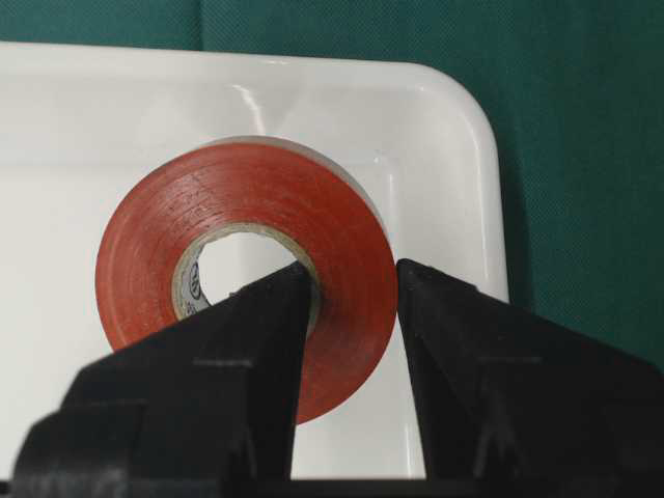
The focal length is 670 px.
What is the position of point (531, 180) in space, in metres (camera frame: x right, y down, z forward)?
(0.084, -0.033, 0.279)

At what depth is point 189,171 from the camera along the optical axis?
147 mm

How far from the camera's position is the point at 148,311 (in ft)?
0.49

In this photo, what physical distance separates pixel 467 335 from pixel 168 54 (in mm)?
143

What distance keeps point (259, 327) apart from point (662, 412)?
0.06 metres

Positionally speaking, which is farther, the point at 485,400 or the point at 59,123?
the point at 59,123

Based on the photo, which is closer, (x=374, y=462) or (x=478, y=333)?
(x=478, y=333)

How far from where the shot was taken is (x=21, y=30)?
0.23 meters

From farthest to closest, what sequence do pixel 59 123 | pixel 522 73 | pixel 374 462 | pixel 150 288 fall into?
pixel 522 73 → pixel 374 462 → pixel 59 123 → pixel 150 288

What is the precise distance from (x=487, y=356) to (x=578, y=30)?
0.25m

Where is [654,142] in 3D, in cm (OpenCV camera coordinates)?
(14.3, -5.1, 29.6)

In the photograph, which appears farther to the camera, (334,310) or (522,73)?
(522,73)

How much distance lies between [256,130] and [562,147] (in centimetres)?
13.3

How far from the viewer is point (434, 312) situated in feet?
0.39

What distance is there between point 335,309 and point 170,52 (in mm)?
102

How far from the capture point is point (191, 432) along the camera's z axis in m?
0.08

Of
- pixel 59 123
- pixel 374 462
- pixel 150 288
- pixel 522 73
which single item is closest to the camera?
pixel 150 288

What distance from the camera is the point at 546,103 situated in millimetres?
285

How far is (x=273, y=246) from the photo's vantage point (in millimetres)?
243

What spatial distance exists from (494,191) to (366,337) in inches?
4.02

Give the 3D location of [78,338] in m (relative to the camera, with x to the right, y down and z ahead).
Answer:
(-0.085, 0.027, 0.228)

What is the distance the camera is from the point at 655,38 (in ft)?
0.99

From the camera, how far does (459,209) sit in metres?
0.24
